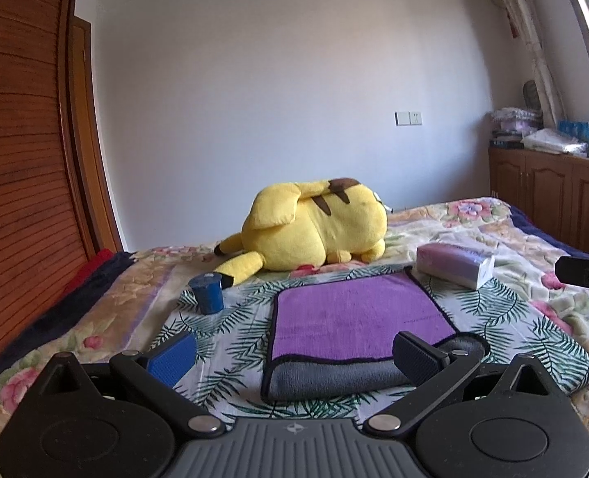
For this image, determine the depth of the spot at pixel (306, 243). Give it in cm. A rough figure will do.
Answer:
About 71 cm.
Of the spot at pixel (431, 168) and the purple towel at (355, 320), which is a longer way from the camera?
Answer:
The spot at pixel (431, 168).
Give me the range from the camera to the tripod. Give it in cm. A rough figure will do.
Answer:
I don't see any tripod in this image.
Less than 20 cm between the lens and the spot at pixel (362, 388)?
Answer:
No.
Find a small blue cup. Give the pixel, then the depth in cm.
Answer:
(208, 293), 53 cm
